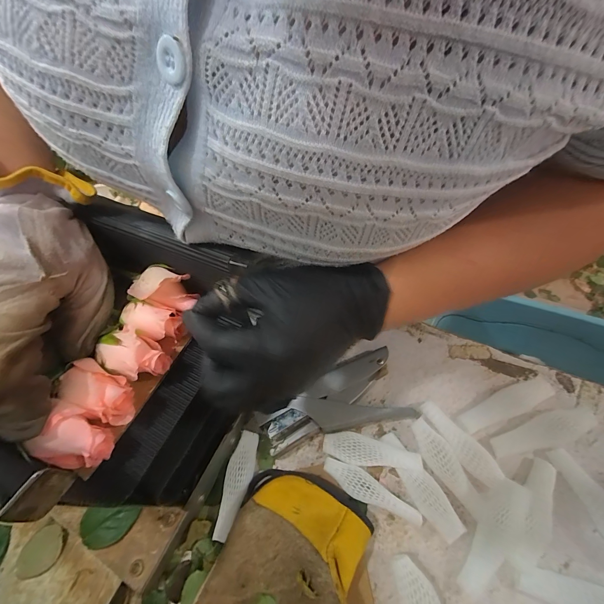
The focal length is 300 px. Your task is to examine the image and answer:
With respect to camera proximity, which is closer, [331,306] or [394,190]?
[394,190]

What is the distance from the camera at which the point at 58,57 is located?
0.412 feet

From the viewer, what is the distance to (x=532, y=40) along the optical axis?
0.10 metres

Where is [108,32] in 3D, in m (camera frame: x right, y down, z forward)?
(-0.076, -0.105, 0.117)

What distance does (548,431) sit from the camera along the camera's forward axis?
0.866 ft

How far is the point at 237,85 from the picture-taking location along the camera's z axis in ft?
0.37

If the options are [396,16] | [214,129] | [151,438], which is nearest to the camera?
[396,16]

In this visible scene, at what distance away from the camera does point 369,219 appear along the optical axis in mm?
139

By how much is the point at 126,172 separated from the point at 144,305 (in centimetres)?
9.0

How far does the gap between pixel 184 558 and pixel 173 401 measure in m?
0.16

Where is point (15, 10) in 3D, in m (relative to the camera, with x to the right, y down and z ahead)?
(-0.117, -0.119, 0.122)

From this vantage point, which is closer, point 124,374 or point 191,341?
point 124,374

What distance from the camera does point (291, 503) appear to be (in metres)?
0.26

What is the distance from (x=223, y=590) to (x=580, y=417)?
33.6 cm

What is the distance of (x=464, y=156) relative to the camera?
0.398 feet

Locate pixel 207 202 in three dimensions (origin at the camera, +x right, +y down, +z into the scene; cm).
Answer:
(-4.8, -5.1, 15.3)

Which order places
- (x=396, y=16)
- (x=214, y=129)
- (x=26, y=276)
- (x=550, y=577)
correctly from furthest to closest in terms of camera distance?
(x=550, y=577) > (x=26, y=276) > (x=214, y=129) > (x=396, y=16)

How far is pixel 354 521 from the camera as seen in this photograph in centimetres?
24.1

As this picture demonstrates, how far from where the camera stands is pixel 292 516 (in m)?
0.25

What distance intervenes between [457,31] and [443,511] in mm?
304

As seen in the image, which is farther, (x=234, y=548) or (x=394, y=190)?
(x=234, y=548)

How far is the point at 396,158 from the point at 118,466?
0.772 ft

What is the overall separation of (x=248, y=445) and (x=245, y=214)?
23.1 cm
